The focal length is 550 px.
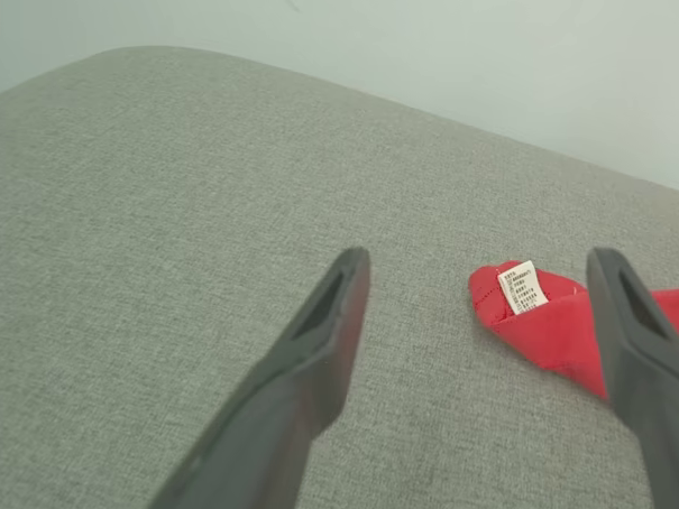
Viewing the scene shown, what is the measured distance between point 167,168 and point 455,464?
21.6 cm

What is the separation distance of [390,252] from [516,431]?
0.107 meters

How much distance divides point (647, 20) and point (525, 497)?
492 mm

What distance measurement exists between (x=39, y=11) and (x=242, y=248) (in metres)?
0.582

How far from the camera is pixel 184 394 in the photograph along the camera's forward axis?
8.50 inches

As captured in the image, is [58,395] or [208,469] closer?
[208,469]

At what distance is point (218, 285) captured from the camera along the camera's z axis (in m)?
0.255

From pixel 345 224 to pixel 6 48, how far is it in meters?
0.641

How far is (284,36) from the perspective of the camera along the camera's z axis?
61.3 cm

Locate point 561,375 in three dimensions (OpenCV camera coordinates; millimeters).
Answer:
(94, 53, 225)

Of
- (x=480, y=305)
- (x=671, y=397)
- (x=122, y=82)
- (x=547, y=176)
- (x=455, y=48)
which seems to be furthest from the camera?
(x=455, y=48)

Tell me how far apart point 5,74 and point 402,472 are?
76.9 centimetres

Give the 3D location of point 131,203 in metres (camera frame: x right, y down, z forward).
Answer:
(-0.099, -0.026, 0.293)

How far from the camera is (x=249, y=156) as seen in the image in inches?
13.19

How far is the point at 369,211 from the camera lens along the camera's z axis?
304 millimetres

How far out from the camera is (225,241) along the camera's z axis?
275mm

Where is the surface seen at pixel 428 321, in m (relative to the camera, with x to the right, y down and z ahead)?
(0.039, 0.030, 0.245)

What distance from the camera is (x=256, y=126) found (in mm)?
366

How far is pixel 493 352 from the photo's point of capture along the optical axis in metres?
0.235

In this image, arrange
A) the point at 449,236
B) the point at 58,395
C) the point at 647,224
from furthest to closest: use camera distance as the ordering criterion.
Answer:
the point at 647,224
the point at 449,236
the point at 58,395

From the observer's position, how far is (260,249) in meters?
0.272

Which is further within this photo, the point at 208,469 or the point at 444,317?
the point at 444,317

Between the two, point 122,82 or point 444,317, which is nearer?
point 444,317
